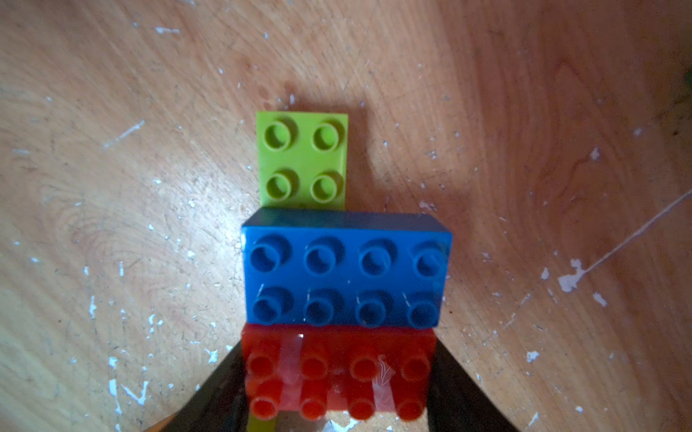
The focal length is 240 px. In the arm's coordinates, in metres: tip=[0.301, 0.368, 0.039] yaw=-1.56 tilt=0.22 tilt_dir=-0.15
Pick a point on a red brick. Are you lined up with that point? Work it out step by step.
Red brick: at (337, 389)
Where the gripper would land: (341, 350)
Offset right in the image ≈ -0.002 m
Offset up in the image ≈ 0.000 m
Image right, in the arm's axes = (cos(yaw), sin(yaw)) = (cos(-1.56), sin(-1.56)) = (0.011, -1.000)
Image up, in the arm's axes = (-sin(yaw), cos(yaw)) = (1.000, 0.011)
Move = offset right × image right + offset up × image up = -0.002 × (0.011, -1.000) + 0.000 × (1.000, 0.011) = (0.000, 0.002) m
Goal = tip + move = (0.301, 0.368) + (0.000, 0.002) = (0.301, 0.370) m
Length of the move = √(0.000² + 0.002²) = 0.002 m
Lined up (within 0.02 m)? 0.002 < 0.02, so yes
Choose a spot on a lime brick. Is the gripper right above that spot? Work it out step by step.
Lime brick: at (303, 161)
Where the gripper would land: (341, 350)
Offset right in the image ≈ -0.014 m
Offset up in the image ≈ 0.068 m
Image right, in the arm's axes = (cos(yaw), sin(yaw)) = (cos(-1.56), sin(-1.56)) = (0.011, -1.000)
Image up, in the arm's axes = (-sin(yaw), cos(yaw)) = (1.000, 0.011)
Move = offset right × image right + offset up × image up = -0.014 × (0.011, -1.000) + 0.068 × (1.000, 0.011) = (0.068, 0.015) m
Goal = tip + move = (0.301, 0.368) + (0.068, 0.015) = (0.369, 0.383) m
Length of the move = √(0.068² + 0.015²) = 0.070 m
Lined up (within 0.02 m)? 0.070 ≥ 0.02, so no
